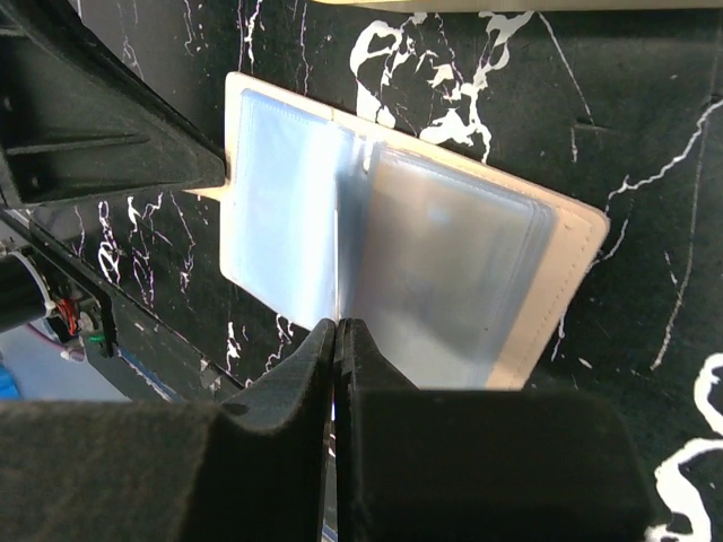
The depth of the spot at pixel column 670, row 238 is 0.121 metres.
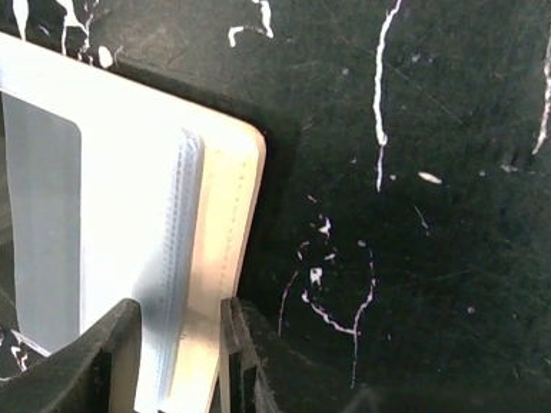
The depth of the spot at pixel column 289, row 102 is 0.122 metres.
